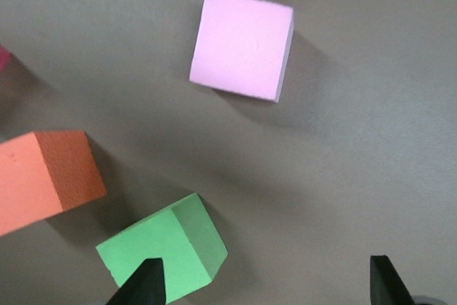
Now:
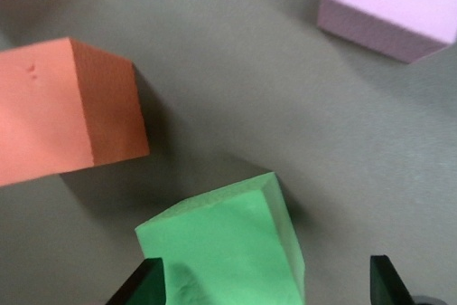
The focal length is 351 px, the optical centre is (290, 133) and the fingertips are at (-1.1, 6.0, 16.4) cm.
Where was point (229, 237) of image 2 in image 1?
[156, 242]
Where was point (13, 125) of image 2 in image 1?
[5, 193]
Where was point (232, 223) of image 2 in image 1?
[157, 233]
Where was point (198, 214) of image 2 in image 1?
[134, 231]
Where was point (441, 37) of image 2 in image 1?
[266, 96]
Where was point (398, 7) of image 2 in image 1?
[237, 82]
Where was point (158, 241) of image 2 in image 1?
[112, 252]
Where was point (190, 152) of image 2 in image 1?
[135, 187]
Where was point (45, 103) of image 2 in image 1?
[24, 176]
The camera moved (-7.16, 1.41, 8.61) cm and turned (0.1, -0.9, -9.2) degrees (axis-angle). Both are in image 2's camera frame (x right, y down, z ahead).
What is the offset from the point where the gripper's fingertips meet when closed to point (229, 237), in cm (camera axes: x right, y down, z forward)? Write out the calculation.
In image 1: (156, 242)
Lens distortion: small
Corrected for the turn = (156, 242) rotated by (-0.1, 0.9, 9.2) degrees = (147, 220)
Shift in x = 147 − 229 = -82 px
Pixels from centre = 147 − 290 = -143 px
Depth = (focal length × move right − pixels from centre × move ahead) / shift = (351 × (-7.16) − (-143) × 8.61) / (-82) = (-2513.16 − (-1231.23)) / (-82) = -1281.93 / (-82) = 15.6 cm
Right of the camera = (x − centre x) × depth / focal length = (229 − 290) × 15.6 / 351 = -2.7 cm
Down from the camera = (y − centre y) × depth / focal length = (237 − 133) × 15.6 / 351 = 4.6 cm
Offset = (right, down, depth) − fingertips = (-2.7, 4.6, 15.6) − (-1.1, 6.0, 16.4) = (-1.6, -1.4, -0.8) cm
Between the fingers? maybe
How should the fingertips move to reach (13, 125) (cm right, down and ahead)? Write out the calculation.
In image 1: (5, 193)
Lens distortion: small
Corrected for the turn = (5, 193) rotated by (-0.1, 0.9, 9.2) degrees = (8, 148)
Shift in y = 148 − 125 = 23 px
Pixels from centre = 148 − 133 = 15 px
Depth = (focal length × move down − pixels from centre × move ahead) / shift = (351 × 1.41 − 15 × 8.61) / 23 = (494.91 − 129.15) / 23 = 365.76 / 23 = 15.9 cm
Right of the camera ≈ -12.7 cm
Down from the camera ≈ -0.4 cm
Offset = (right, down, depth) − fingertips = (-12.7, -0.4, 15.9) − (-1.1, 6.0, 16.4) = (-11.6, -6.4, -0.5) cm
Between the fingers? no
